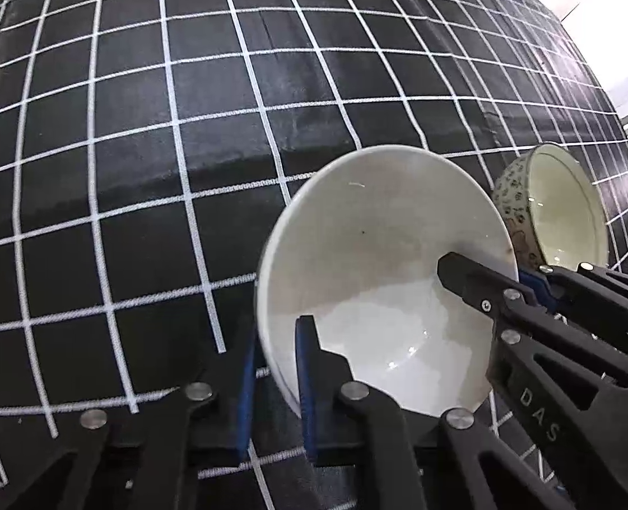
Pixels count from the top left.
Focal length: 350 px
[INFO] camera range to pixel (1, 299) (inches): 5
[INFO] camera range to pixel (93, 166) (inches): 6
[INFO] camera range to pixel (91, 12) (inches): 6
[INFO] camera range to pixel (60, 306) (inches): 5
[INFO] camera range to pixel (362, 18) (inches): 9
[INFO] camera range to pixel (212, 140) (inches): 7
